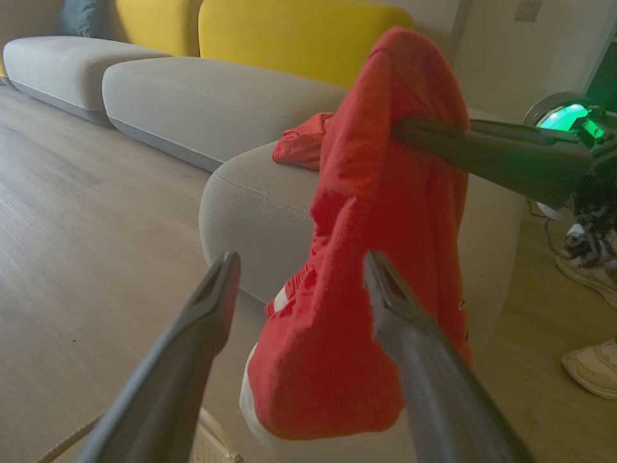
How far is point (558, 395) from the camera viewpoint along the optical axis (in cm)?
65.4

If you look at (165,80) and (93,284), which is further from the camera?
(165,80)

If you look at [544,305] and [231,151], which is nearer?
[544,305]

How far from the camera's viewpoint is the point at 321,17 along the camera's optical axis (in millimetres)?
1329

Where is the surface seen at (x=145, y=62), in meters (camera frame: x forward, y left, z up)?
(1.397, 0.750, 0.779)

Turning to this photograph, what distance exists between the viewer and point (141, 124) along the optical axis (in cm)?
134.8

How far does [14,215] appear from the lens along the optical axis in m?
0.976

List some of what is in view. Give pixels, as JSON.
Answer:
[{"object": "hanging cloth", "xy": [352, 257]}]

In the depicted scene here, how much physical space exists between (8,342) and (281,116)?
862 mm

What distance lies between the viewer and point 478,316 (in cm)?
44.3

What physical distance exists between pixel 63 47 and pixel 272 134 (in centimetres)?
147.1

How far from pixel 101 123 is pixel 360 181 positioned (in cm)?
188.0

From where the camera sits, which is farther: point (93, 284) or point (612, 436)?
point (93, 284)

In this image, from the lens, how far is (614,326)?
2.698 feet

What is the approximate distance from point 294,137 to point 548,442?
73.9cm

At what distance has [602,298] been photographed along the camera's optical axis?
911 mm

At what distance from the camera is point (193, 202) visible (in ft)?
3.690

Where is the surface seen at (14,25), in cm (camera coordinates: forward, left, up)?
(191.8, 193.9, 135.7)
